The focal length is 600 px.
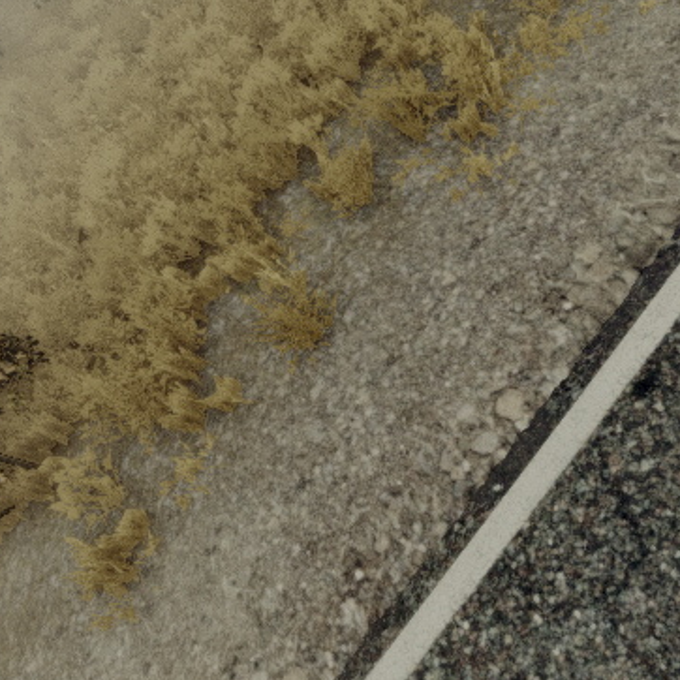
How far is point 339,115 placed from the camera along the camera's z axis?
5596mm

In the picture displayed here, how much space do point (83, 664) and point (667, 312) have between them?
14.5ft

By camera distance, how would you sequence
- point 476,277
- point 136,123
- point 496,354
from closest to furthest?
point 496,354, point 476,277, point 136,123

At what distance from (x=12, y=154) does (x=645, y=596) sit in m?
9.32

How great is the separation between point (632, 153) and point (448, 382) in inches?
74.5

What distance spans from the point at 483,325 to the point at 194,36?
5729mm

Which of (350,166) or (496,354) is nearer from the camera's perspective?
(496,354)

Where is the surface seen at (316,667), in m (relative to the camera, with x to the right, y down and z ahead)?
(-0.12, 1.79, 3.45)

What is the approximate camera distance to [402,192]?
466 cm

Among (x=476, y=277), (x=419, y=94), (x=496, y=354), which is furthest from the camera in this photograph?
(x=419, y=94)

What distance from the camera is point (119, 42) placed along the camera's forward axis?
8857 millimetres

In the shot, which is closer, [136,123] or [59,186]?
[136,123]

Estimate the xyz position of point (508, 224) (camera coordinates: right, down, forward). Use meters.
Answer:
(1.15, -0.80, 4.01)

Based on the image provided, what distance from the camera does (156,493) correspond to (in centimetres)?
472

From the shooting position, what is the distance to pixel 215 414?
474cm

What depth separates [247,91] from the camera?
18.9 ft

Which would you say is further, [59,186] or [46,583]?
[59,186]

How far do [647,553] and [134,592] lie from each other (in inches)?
134

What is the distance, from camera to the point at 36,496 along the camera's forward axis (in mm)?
5245

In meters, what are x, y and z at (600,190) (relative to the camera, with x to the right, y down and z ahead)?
(1.68, -0.97, 3.74)

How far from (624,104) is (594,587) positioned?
305 cm

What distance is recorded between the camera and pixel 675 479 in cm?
272

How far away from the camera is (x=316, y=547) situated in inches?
149
